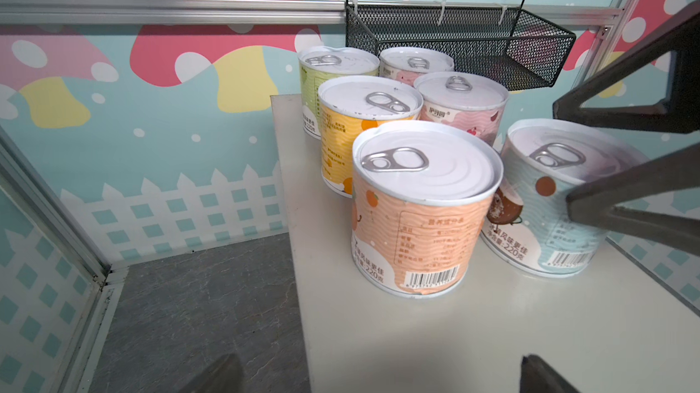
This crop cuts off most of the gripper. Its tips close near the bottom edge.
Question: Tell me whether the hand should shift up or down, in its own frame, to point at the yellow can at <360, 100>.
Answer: up

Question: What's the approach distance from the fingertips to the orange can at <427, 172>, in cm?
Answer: 6.6

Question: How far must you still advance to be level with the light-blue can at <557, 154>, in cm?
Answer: 8.9

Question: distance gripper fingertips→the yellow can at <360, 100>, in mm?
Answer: 159

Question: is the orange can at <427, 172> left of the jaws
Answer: no

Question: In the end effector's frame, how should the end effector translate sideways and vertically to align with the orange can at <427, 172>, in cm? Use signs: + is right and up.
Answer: +2.5, +4.4

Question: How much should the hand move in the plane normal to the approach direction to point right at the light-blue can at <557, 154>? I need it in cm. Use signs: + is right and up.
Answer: +10.1, +4.5

